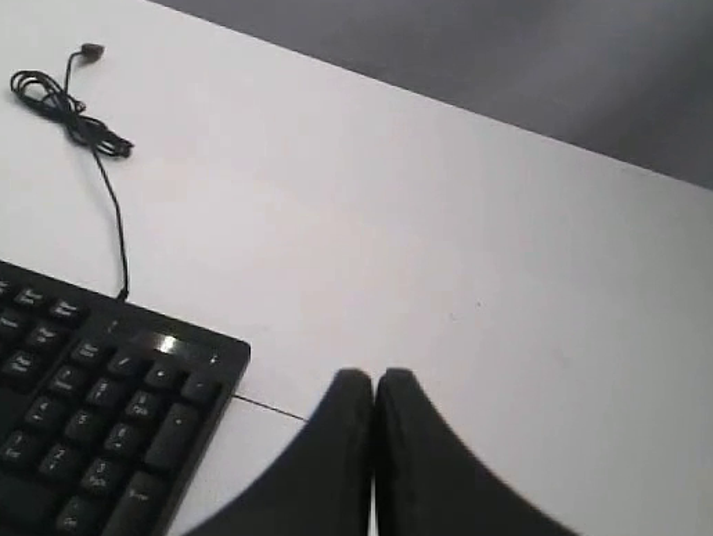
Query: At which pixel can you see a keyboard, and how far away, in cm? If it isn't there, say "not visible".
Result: x=53, y=424, 31.2 cm
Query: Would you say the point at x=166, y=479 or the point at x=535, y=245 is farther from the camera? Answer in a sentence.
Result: The point at x=535, y=245 is more distant.
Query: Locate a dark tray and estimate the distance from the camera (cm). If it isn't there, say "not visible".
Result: not visible
